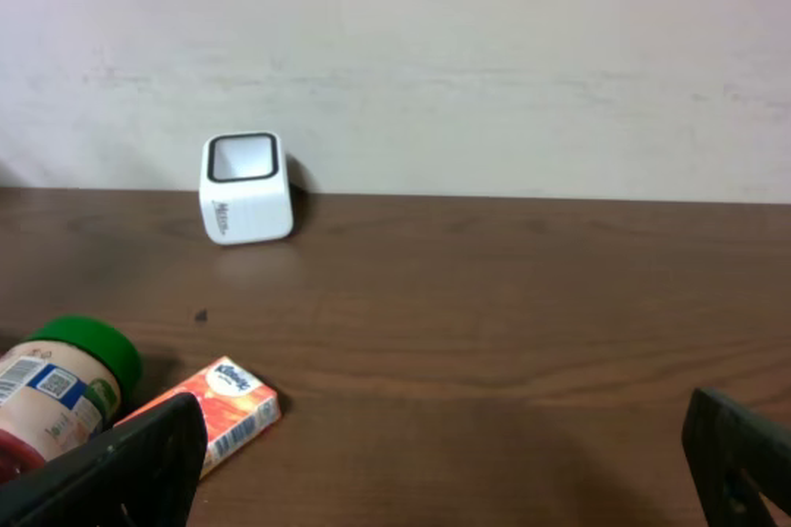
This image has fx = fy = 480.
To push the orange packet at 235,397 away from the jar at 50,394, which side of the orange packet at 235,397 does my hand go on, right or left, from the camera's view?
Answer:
left
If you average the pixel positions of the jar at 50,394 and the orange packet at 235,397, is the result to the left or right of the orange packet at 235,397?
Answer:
left
